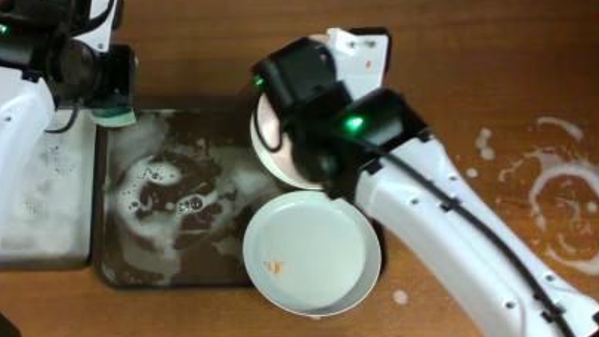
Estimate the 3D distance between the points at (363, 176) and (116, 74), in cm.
31.4
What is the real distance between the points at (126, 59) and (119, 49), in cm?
1.4
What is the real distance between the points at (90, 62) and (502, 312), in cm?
43.1
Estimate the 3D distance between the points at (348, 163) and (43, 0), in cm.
30.0
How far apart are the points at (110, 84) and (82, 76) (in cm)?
7.0
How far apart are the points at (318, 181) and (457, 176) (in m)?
0.108
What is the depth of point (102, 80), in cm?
70.0
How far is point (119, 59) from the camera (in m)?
0.709
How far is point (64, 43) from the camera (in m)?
0.548
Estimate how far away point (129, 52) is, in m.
0.708
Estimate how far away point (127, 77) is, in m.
0.708
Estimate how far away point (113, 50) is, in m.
0.710
